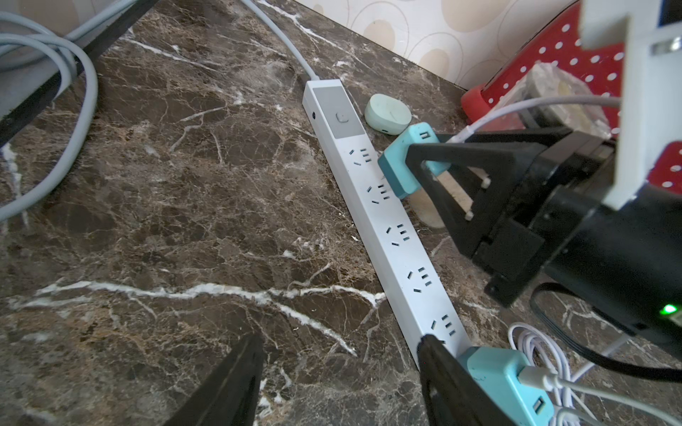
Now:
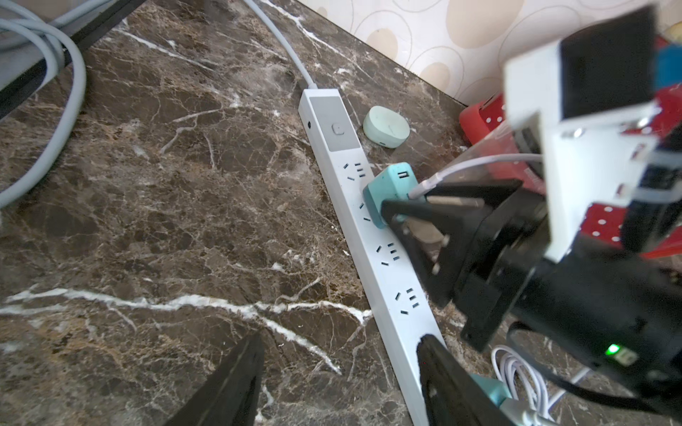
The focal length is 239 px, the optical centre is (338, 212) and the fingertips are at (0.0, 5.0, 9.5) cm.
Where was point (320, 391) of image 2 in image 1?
[337, 372]
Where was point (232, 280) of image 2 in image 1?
[245, 268]
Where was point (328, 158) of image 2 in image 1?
[333, 145]
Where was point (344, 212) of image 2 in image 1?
[352, 197]
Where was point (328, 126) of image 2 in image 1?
[333, 114]
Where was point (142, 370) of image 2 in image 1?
[164, 355]
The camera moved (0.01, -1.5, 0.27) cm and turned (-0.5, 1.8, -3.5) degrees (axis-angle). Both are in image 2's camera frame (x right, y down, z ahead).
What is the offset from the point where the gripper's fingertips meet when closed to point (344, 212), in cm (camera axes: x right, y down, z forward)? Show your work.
Same point in image 1: (352, 197)
Lens distortion: small, but non-square pixels can throw off triangulation
Depth ≈ 23.7 cm
Right of the camera = (x - centre x) × depth / focal length = (344 - 338) × 23.7 / 239 = 0.6 cm
Down from the camera = (y - centre y) × depth / focal length = (212 - 212) × 23.7 / 239 = 0.0 cm
Offset = (right, down, depth) - fingertips = (0.6, 0.0, 23.7) - (0.0, 5.0, 9.5) = (0.6, -5.0, 14.2) cm
Between the fingers? no
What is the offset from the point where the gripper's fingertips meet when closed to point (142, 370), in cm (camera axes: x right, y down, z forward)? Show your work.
Same point in image 1: (164, 355)
Lens distortion: small
With the camera's turn undone = (164, 355) rotated by (0.5, -1.8, 3.5) degrees = (145, 344)
Disparity in y = 344 - 370 = -26 px
Pixels from centre = 344 - 212 = 132 px
Depth = (focal length × move down - pixels from centre × move ahead) / disparity = (239 × (-1.5) - 132 × 0.27) / (-26) = (-358.5 - 35.64) / (-26) = -394.14 / (-26) = 15.2 cm
Right of the camera ≈ -12.5 cm
Down from the camera ≈ 9.4 cm
Offset = (right, down, depth) - fingertips = (-12.5, 9.4, 15.2) - (0.0, 5.0, 9.5) = (-12.5, 4.4, 5.7) cm
Between the fingers? no
